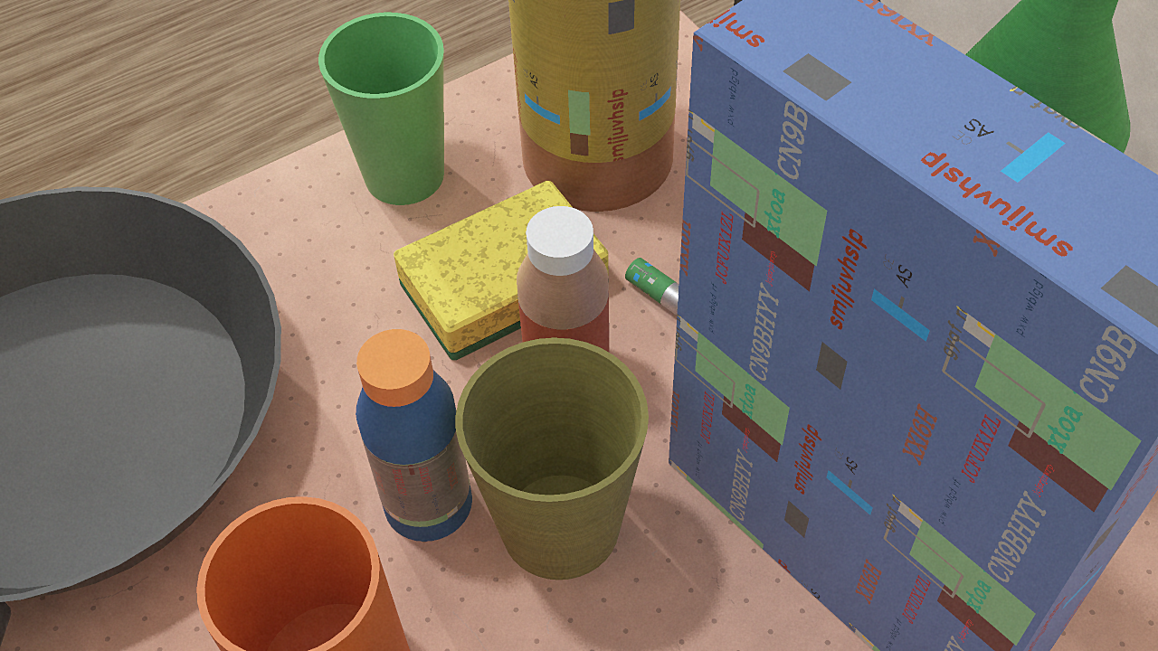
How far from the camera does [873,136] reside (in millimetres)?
396

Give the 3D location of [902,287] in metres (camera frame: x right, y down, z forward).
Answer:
(0.102, -0.012, 0.418)

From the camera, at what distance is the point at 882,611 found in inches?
22.00

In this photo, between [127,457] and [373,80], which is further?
[373,80]

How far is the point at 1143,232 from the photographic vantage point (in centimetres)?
37.1

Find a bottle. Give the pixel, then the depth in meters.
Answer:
(412, 437), 0.555 meters

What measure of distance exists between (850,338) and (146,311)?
16.13 inches

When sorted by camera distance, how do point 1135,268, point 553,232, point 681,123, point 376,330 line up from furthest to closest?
1. point 681,123
2. point 376,330
3. point 553,232
4. point 1135,268

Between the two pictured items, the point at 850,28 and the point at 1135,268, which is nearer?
the point at 1135,268

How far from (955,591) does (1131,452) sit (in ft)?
0.46

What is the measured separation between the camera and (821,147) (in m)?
0.41

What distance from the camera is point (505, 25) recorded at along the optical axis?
217.3 centimetres

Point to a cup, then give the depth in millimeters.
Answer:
[554,447], 625 millimeters

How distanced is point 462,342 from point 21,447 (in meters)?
0.23

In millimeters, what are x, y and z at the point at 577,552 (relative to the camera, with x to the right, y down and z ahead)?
(-1, 100, 584)

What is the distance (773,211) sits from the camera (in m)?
0.45

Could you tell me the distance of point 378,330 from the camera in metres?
0.70

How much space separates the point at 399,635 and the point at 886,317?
25.1cm

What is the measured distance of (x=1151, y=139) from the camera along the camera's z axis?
31.59 inches
